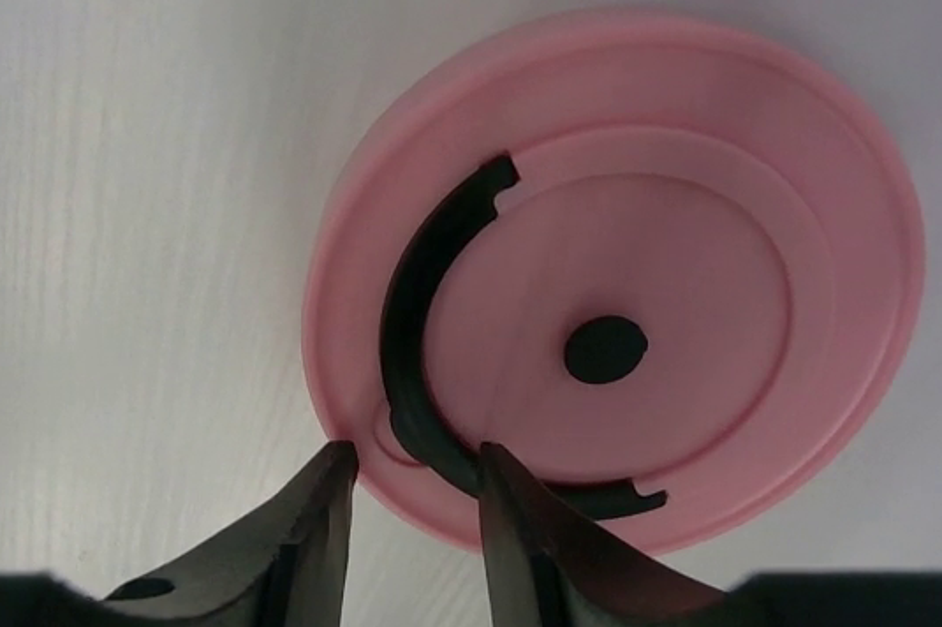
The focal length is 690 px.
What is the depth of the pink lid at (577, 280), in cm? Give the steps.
Physical size ≈ 11.5 cm
Edge pixels: (312, 273), (919, 290)
Size in pixels = √((919 − 312)² + (290 − 273)²) = 607 px
Distance = focal length × physical size ÷ size in pixels = 690 × 11.5 ÷ 607 = 13.1 cm
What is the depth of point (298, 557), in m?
0.08
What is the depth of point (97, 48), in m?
0.12
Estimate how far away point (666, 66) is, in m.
0.11
